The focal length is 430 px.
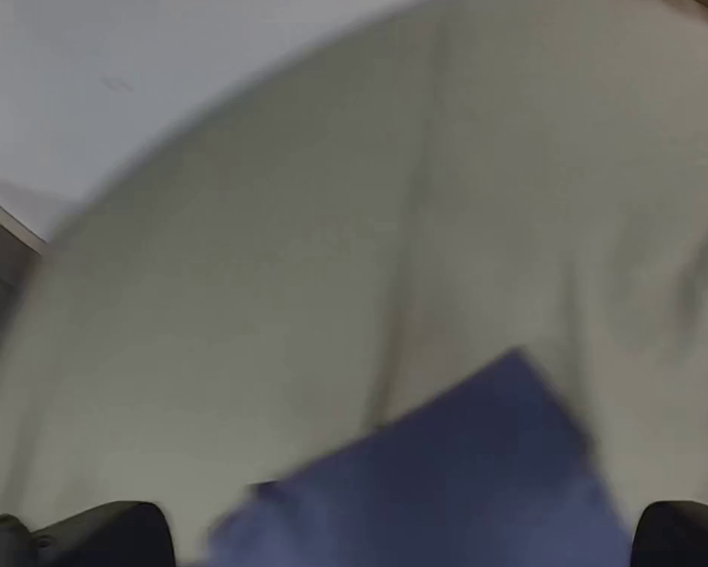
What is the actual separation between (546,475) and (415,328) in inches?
4.44

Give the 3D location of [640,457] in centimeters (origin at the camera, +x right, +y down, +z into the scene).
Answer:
(12.6, 7.6, 14.8)

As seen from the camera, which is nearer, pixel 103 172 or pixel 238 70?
pixel 238 70

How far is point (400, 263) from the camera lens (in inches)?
11.08

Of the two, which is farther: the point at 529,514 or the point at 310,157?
the point at 310,157

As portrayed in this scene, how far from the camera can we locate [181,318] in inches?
14.66

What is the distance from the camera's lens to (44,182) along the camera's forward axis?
921 mm

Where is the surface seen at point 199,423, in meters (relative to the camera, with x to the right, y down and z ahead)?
(-0.113, 0.099, 0.285)

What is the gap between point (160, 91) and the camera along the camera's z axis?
779mm

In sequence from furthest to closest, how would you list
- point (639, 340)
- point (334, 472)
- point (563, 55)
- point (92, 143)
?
point (92, 143), point (563, 55), point (334, 472), point (639, 340)

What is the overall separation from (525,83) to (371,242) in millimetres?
211

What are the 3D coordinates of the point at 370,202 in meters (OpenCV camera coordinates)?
(0.012, -0.065, 0.335)

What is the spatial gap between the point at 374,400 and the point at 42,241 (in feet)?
4.069

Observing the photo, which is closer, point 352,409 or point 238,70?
point 352,409

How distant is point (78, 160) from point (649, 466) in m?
1.159

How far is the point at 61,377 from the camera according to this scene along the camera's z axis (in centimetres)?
45.1

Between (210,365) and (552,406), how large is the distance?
24.5 centimetres

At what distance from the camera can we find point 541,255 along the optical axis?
0.233m

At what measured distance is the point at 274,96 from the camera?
24.04 inches

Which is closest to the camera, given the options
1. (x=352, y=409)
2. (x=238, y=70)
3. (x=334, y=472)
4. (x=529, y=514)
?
(x=529, y=514)

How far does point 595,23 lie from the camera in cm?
35.5

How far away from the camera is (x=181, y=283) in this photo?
0.408 metres

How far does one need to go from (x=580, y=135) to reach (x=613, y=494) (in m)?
0.246
